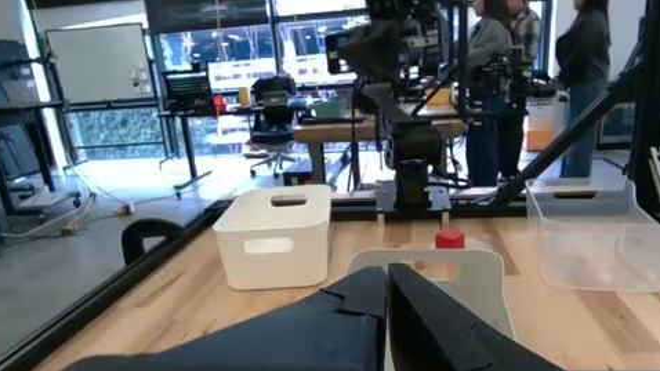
<question>nearer the camera? the spot at column 557, row 10 or the spot at column 623, row 261</question>
<answer>spot at column 623, row 261</answer>
<question>Which is the closer of the two, the spot at column 639, row 295 or the spot at column 251, row 39?</question>
<answer>spot at column 639, row 295</answer>
<question>From where this photo was taken, how far away is the spot at column 57, row 214? I need it in feet.</question>
<answer>12.6</answer>
<question>From the camera's point of view, which is nearer: the spot at column 4, row 184 or the spot at column 609, row 259?</question>
<answer>spot at column 609, row 259</answer>
